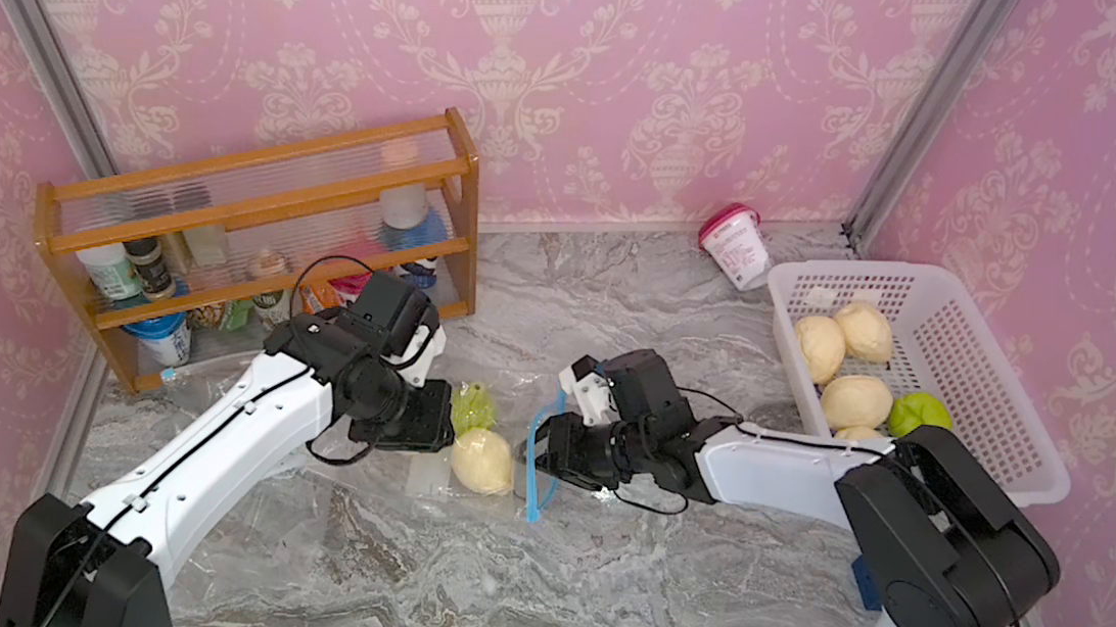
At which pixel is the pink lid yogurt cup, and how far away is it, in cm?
(731, 232), 113.4 cm
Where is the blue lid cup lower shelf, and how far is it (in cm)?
(167, 338), 97.8 cm
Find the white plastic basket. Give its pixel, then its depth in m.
(941, 348), 1.029 m
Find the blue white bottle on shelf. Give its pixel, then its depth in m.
(409, 222), 1.018 m
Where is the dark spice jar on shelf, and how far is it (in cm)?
(145, 251), 88.3 cm
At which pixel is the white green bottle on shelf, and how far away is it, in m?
(109, 269), 0.904 m
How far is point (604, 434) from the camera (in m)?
0.822
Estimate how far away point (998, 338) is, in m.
0.956
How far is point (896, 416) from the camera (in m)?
0.952
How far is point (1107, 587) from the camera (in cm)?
80.0
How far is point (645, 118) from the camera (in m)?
1.093
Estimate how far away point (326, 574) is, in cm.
88.0
